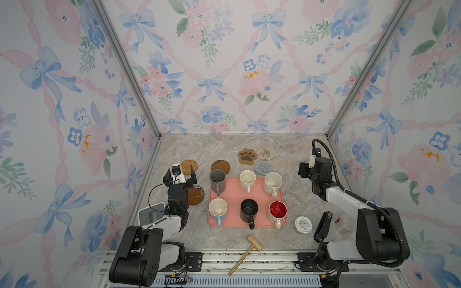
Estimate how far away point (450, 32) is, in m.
0.568
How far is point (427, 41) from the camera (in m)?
0.641
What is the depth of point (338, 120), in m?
1.133
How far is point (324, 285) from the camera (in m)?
0.714
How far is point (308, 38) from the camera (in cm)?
82.1
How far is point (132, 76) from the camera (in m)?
0.915
